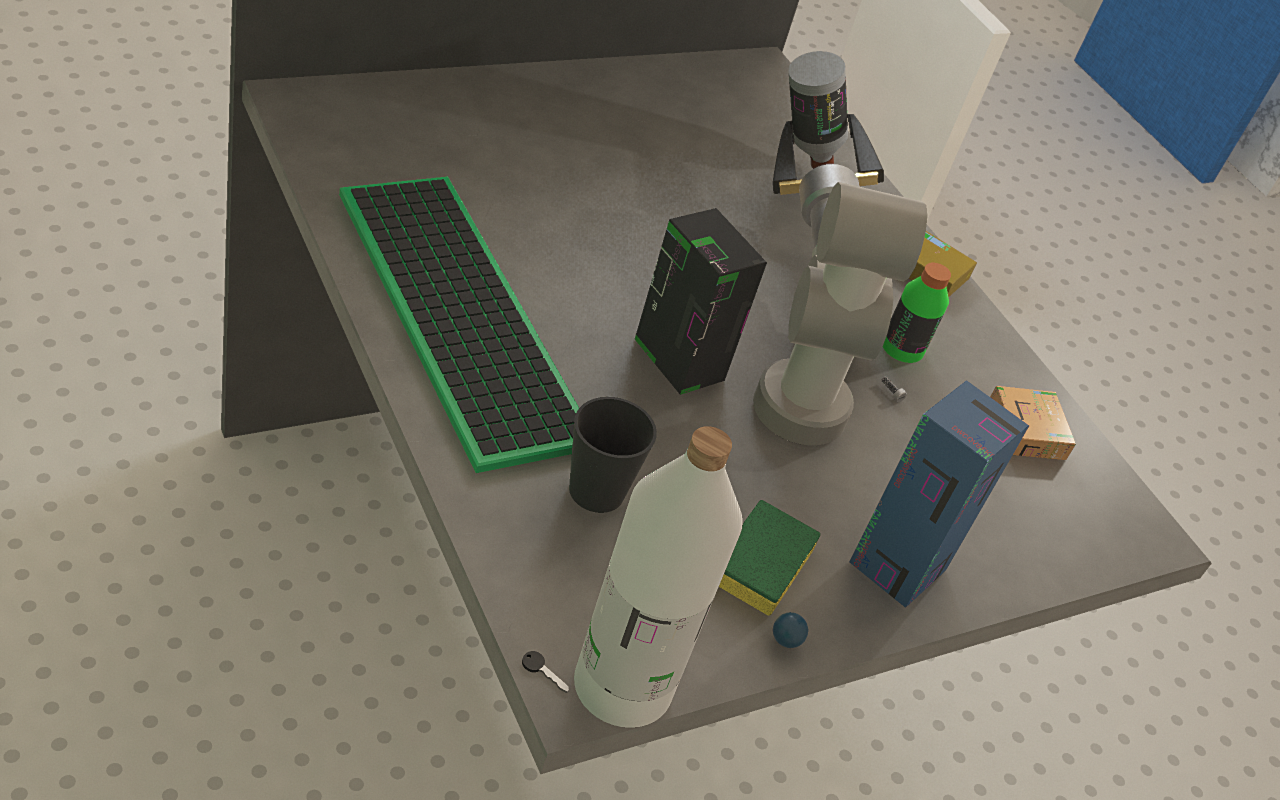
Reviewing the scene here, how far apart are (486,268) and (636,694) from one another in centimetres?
57.4

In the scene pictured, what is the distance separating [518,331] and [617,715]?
0.469m

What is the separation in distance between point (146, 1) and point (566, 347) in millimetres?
1844

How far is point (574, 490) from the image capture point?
4.594 ft

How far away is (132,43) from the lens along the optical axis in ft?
9.379

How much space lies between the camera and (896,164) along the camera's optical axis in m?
2.685

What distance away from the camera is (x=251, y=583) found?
203.0 cm

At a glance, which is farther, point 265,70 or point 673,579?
point 265,70

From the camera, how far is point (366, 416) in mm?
2298

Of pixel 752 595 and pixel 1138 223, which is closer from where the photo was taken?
pixel 752 595

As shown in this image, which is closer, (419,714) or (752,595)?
(752,595)

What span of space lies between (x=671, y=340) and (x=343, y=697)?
74.1 cm

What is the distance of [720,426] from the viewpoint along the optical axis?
5.011 feet

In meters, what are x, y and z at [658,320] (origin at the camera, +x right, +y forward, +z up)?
(0.020, 1.544, 0.084)

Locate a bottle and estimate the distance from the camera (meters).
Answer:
(918,314), 1.619 meters

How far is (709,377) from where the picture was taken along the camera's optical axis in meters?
1.555

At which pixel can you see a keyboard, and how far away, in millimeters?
(464, 323), 1529 millimeters

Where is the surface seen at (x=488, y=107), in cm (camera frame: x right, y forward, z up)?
(-19.1, 184.6, 36.9)

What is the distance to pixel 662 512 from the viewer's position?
1.080 metres
